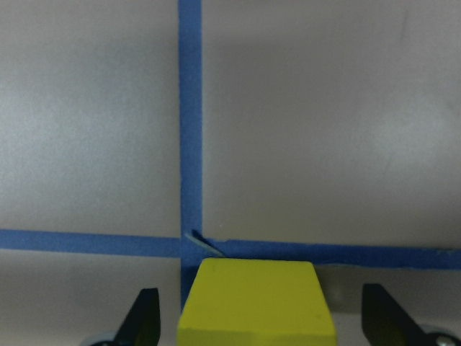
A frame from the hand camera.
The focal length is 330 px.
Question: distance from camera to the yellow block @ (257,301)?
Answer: The yellow block @ (257,301) sits about 13 centimetres away.

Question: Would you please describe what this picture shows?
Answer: The picture shows a yellow-green block between two dark gripper fingers, above a grey surface marked with crossing blue lines.

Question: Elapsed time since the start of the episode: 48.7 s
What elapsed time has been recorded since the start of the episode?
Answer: 48.7 s

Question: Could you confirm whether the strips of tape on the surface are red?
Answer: No, the strips of tape are blue rather than red.

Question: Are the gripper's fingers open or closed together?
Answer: Spread apart

